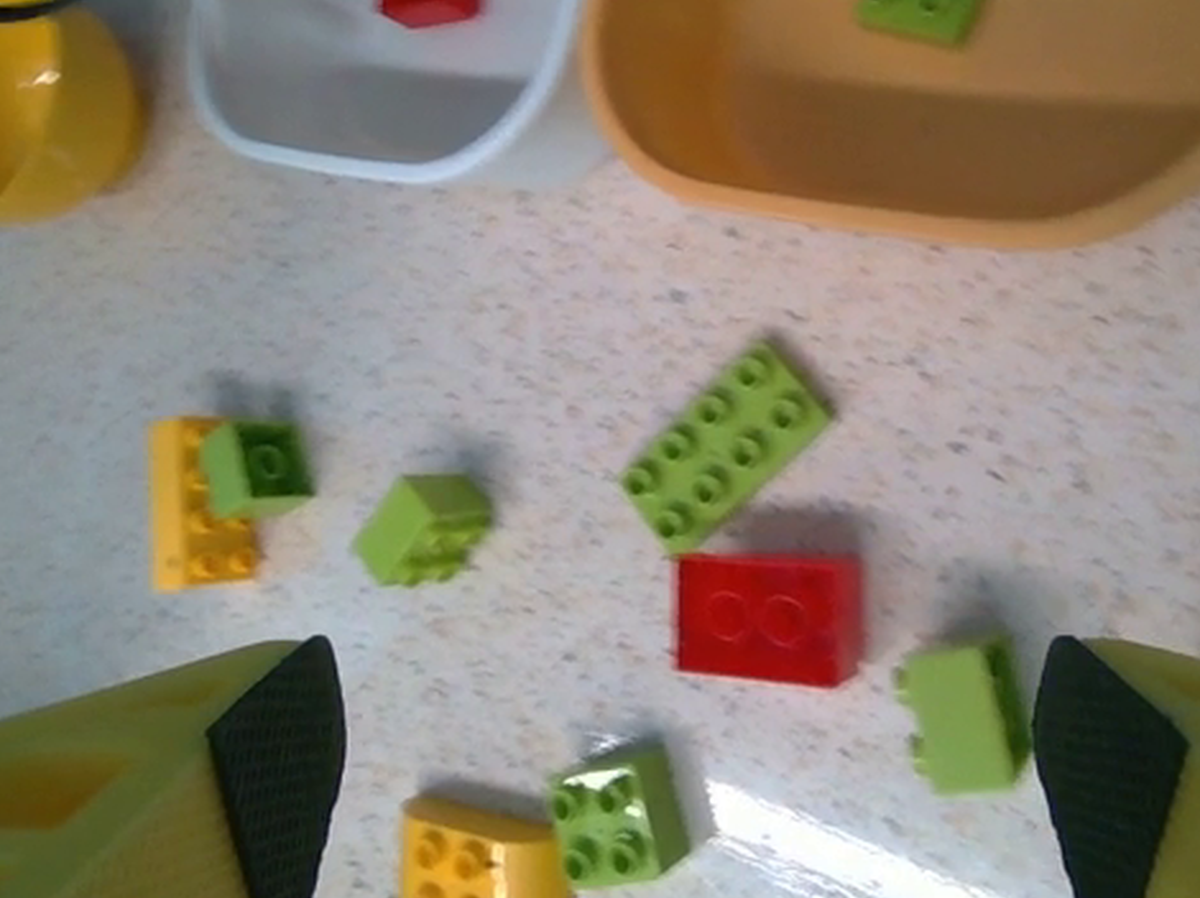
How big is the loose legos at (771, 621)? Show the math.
True size ≈ 5.0 cm
Endpoints: (677, 621), (864, 621)
Apparent size = 864 − 677 = 187 px
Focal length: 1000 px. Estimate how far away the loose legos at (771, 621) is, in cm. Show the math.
Depth = focal length × true size / apparent size = 1000 × 5.0 / 187 = 26.7 cm
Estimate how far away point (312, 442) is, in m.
0.38
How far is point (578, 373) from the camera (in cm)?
32.8
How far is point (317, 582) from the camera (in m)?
0.37
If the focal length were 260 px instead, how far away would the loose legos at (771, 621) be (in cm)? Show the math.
Depth = focal length × true size / apparent size = 260 × 5.0 / 187 = 7.0 cm
